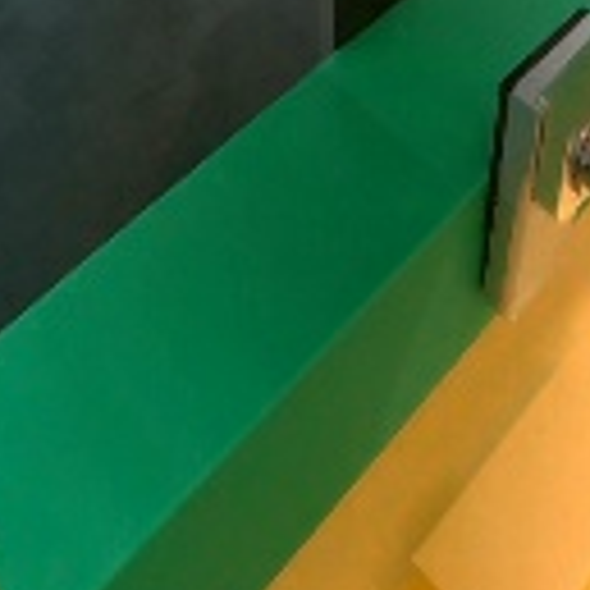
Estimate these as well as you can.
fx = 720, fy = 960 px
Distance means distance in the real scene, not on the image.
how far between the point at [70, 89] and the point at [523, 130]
approximately 22.6 cm
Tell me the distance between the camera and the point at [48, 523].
approximately 9.5 cm
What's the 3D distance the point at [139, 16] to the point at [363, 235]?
approximately 21.7 cm
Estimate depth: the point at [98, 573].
approximately 9.1 cm
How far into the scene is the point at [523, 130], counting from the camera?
approximately 10.4 cm
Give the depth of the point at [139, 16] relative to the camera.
approximately 30.3 cm
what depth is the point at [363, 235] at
approximately 11.3 cm
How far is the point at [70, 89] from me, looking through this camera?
approximately 29.1 cm
